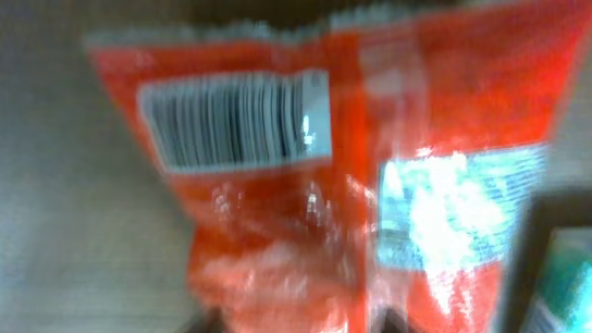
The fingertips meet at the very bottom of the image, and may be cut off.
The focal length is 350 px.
Straight-line range from the fingertips to the orange pack at x=343, y=143: 5.1 cm.
